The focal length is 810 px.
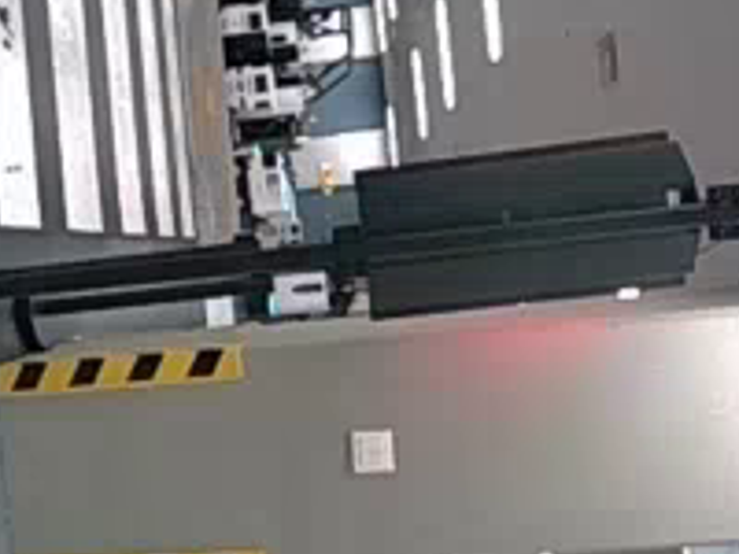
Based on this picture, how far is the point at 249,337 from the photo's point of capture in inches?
105.86

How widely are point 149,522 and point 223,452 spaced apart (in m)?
0.321

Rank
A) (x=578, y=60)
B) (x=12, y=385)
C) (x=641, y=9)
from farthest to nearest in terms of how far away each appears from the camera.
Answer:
(x=578, y=60) > (x=641, y=9) > (x=12, y=385)

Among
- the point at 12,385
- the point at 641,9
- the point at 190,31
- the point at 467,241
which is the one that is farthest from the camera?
the point at 190,31

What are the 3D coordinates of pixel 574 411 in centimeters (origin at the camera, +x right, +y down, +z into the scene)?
(59.6, 40.0, 253.2)

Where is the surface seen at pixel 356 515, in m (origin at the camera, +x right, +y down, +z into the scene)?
(-0.051, 0.724, 2.496)

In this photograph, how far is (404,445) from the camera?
8.207 feet

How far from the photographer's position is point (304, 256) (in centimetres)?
171.8

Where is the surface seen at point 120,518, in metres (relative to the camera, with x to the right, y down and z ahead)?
(-0.781, 0.757, 2.447)

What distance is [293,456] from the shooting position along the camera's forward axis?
248.0cm

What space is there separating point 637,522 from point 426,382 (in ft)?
2.424

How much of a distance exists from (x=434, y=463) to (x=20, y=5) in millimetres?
2256

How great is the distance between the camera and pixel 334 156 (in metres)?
10.748

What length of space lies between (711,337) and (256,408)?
4.482ft

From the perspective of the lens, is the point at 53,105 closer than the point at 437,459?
No

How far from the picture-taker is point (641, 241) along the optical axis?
1.813 metres

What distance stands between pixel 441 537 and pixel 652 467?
65.5 centimetres

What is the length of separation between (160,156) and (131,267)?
3996 mm

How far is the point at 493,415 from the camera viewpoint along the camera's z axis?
2.518 meters

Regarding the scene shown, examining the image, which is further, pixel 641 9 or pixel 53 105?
pixel 641 9

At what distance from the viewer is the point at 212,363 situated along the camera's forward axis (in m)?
2.458

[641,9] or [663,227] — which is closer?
[663,227]

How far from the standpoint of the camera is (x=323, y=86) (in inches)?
408.33
